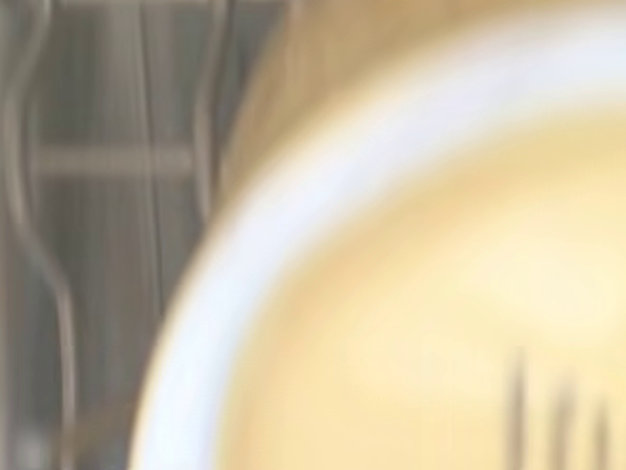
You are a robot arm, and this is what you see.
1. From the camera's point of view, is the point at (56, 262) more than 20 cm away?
yes
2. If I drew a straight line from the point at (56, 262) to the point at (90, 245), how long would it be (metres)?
0.011 m
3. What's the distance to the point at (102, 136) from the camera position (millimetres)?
318 mm
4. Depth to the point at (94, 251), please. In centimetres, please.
31.9 cm
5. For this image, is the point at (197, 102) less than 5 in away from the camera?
no
